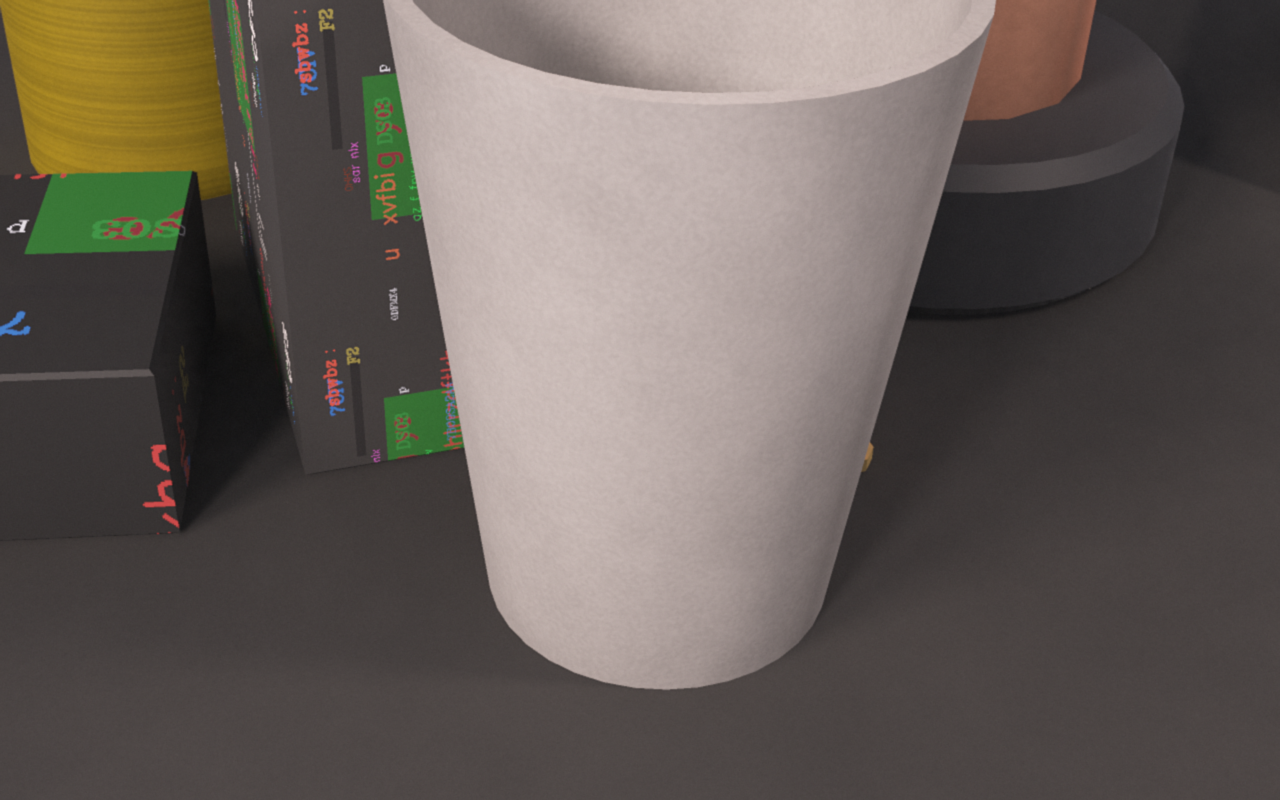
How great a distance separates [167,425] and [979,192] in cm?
16.0

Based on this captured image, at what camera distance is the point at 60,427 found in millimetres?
275

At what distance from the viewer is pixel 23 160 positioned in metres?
0.396

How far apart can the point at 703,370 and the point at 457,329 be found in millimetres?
39

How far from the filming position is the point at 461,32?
0.814ft

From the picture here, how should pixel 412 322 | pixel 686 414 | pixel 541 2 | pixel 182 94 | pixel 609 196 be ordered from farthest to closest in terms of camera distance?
1. pixel 182 94
2. pixel 412 322
3. pixel 541 2
4. pixel 686 414
5. pixel 609 196

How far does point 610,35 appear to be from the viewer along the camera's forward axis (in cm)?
26.7

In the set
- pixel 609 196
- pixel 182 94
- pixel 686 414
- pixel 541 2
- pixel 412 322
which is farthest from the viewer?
pixel 182 94

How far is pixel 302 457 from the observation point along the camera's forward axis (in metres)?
0.304

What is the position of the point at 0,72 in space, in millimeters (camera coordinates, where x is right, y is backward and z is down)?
(-163, -434, -83)

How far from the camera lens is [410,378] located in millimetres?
299

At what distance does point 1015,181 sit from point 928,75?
13.7cm

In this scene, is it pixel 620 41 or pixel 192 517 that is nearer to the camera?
pixel 620 41

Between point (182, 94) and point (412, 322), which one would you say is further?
point (182, 94)

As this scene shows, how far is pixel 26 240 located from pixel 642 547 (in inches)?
5.24

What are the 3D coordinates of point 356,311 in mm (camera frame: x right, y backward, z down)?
(-48, -288, -15)

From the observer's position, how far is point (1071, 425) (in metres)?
0.325

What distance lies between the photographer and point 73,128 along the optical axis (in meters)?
0.373

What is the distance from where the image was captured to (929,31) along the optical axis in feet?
0.790

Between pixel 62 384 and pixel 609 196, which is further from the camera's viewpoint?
pixel 62 384

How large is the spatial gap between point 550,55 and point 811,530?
83mm

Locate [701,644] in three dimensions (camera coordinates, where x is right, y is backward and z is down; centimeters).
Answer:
(0.9, -25.8, 3.7)

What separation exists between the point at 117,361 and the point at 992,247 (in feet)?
0.560
